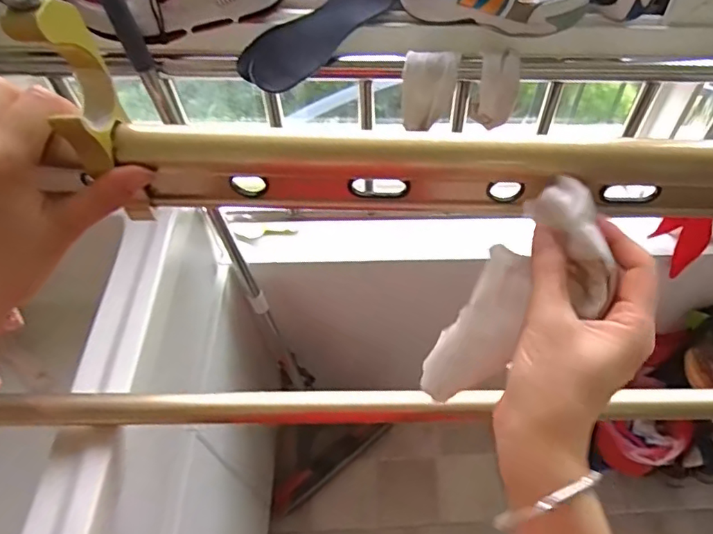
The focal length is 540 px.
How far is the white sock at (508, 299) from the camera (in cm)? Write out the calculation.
Opposite edges: (591, 193), (429, 396)
Physical span ≈ 14.3 cm
Span in pixels = √((591 - 429)² + (396 - 193)²) = 260 px
Depth = focal length × physical span / span in pixels = 540 × 14.3 / 260 = 29.7 cm
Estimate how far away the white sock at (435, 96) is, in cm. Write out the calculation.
Opposite edges: (427, 51), (427, 130)
Physical span ≈ 10.4 cm
Span in pixels = 130 - 51 = 79 px
Depth = focal length × physical span / span in pixels = 540 × 10.4 / 79 = 71.1 cm
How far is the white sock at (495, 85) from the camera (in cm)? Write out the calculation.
Opposite edges: (505, 50), (489, 130)
Physical span ≈ 10.6 cm
Span in pixels = √((505 - 489)² + (130 - 50)²) = 82 px
Depth = focal length × physical span / span in pixels = 540 × 10.6 / 82 = 69.8 cm
